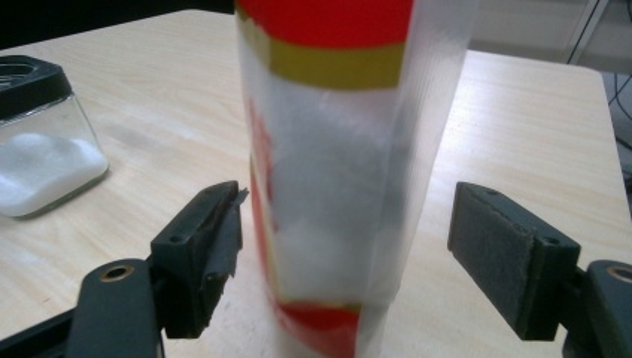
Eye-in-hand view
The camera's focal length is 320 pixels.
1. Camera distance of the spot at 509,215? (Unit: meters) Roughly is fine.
Approximately 0.08 meters.
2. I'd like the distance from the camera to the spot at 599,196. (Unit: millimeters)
Approximately 225 millimeters.
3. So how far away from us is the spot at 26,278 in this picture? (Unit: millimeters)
Approximately 184 millimeters.
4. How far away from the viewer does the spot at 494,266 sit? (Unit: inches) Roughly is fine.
Approximately 3 inches.
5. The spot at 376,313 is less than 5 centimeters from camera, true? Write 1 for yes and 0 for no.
0
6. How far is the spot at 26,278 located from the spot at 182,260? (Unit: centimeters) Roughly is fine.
Approximately 18 centimeters.
